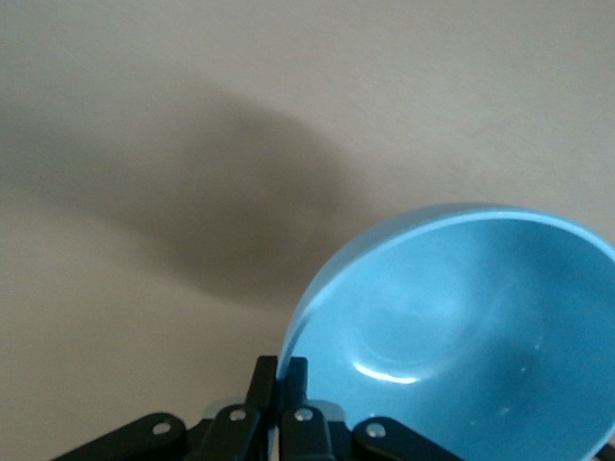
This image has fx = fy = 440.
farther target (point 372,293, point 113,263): point 113,263
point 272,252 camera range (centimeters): 30.9
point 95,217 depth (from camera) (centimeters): 28.7
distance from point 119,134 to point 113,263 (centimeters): 8.8
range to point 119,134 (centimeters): 27.2
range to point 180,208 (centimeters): 29.2
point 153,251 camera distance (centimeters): 29.9
